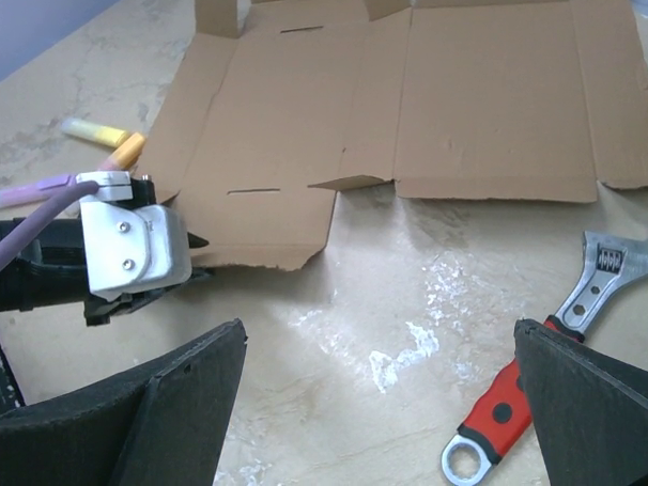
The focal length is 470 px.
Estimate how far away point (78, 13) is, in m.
0.737
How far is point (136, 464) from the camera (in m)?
0.082
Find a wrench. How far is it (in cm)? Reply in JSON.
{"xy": [625, 261], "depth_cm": 35.1}
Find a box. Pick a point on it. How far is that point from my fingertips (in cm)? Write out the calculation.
Where the fingertips would meet: at (380, 318), depth ≈ 14.8 cm
Box: at (469, 96), depth ≈ 48.4 cm
Forward = object depth − fingertip depth = 48.4 − 14.8 = 33.6 cm
Right of the fingertips ≈ 8.9 cm
Down from the fingertips ≈ -17.2 cm
Total distance = √(forward² + right² + down²) = √(33.6² + 8.9² + (-17.2)²) = 38.8 cm
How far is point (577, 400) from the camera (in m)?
0.100
